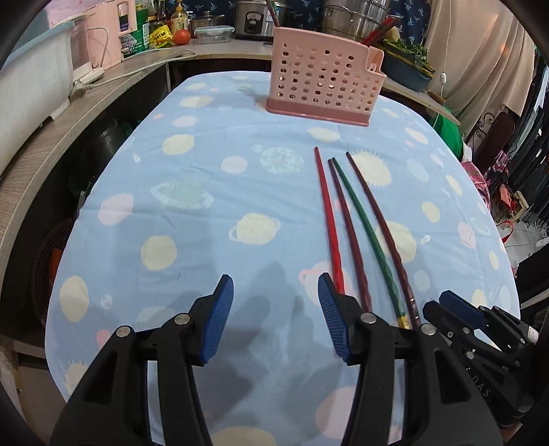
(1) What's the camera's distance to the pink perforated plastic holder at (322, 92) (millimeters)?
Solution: 274
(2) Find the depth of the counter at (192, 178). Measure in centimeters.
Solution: 21.0
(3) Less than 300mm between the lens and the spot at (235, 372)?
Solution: Yes.
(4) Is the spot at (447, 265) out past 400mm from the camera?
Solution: No.
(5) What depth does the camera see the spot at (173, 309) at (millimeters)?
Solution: 137
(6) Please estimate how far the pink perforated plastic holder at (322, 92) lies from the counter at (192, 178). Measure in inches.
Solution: 9.1
